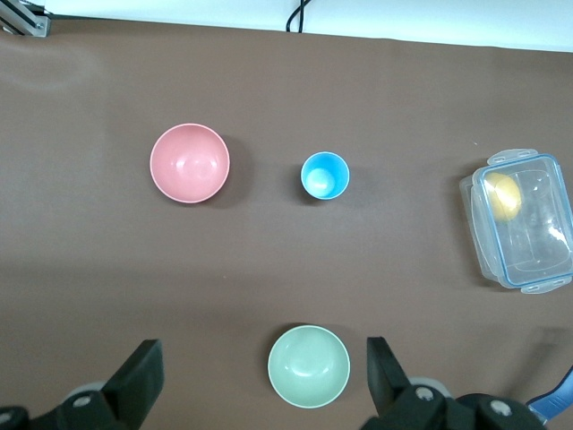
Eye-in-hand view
The photo places point (292,96) at a depth of 63.5 centimeters.
The camera sees point (556,183) at a depth of 58.6 centimeters.
In this image, the depth of point (328,370) is roughly 60.7 centimeters.
Relative to the camera, point (534,212) sits at a depth of 60.0 centimeters.
Going straight from point (507,279) to point (444,386) covers 22.4 centimeters.
Looking through the camera, point (427,192) is about 62.5 centimeters away.
Point (444,386) lies at roughly 61.0 centimeters from the camera.
The camera is separated from point (507,279) by 54.5 centimeters.
